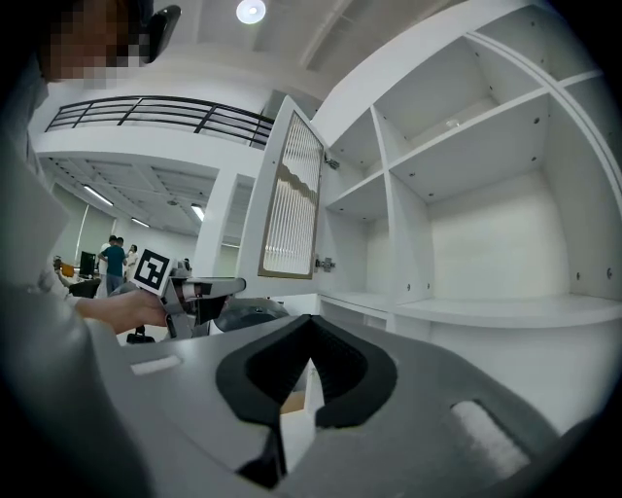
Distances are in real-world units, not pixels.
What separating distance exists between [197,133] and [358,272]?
2155 millimetres

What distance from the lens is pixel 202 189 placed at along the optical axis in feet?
6.69

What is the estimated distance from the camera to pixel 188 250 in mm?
3571

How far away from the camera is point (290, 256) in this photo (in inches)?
15.11

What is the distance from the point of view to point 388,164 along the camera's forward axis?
0.982 ft

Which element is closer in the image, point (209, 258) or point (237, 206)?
point (209, 258)

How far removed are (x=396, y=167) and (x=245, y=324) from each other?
0.90 meters

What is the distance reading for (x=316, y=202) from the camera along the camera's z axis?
49.2cm

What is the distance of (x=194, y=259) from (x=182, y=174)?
5.031 ft

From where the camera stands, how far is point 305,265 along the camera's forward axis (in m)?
0.43

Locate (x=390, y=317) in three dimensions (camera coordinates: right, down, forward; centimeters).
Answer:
(14.8, 13.5, 24.4)

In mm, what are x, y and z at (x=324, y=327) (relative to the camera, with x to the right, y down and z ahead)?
(8, 52, 87)

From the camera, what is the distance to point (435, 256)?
0.36m

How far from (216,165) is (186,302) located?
65.98 inches

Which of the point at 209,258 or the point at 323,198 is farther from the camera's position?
the point at 209,258

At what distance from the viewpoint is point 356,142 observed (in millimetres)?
538

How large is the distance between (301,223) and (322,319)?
35.2 centimetres

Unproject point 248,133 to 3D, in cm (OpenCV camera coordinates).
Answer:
(-88.5, -157.2, 166.1)

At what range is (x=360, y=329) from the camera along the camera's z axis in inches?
3.29

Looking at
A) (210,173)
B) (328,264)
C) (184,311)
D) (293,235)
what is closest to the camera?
(184,311)

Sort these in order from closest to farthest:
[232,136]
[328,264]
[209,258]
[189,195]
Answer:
1. [328,264]
2. [209,258]
3. [232,136]
4. [189,195]

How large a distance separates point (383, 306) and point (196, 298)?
1.080ft

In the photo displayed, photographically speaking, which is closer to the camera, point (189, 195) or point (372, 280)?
point (372, 280)
